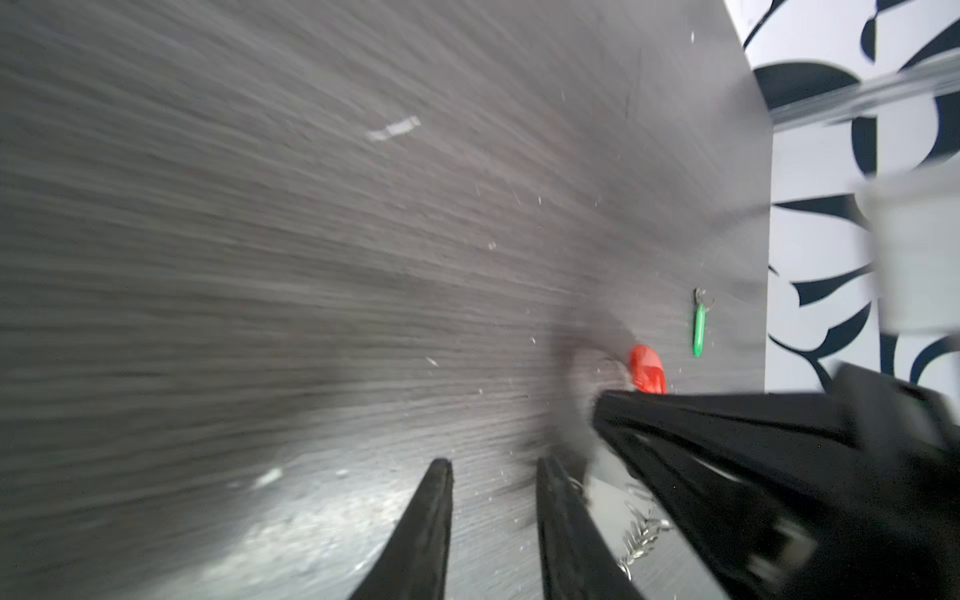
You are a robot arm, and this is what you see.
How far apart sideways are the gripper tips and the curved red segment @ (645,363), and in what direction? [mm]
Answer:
I need to move sideways to line up with the curved red segment @ (645,363), and the move is 110mm to the right.
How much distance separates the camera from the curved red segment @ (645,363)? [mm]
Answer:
The depth of the curved red segment @ (645,363) is 236mm.
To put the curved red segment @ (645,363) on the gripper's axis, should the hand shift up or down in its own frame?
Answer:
For pointing at the curved red segment @ (645,363), the required vertical shift in gripper coordinates is down.
